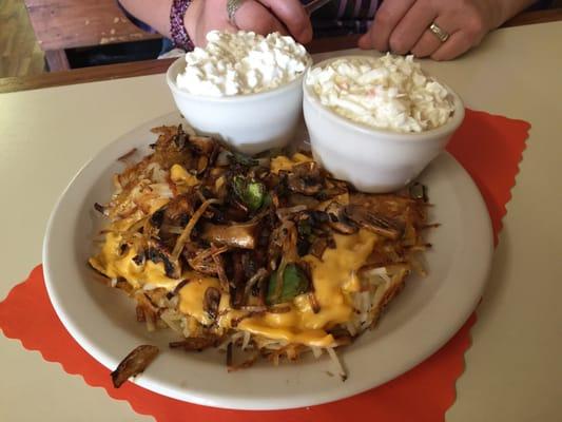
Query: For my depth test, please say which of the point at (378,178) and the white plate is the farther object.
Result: The point at (378,178).
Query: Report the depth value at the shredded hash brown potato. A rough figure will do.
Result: 493 millimetres.
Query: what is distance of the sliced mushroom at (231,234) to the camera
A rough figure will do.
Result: 488 millimetres.
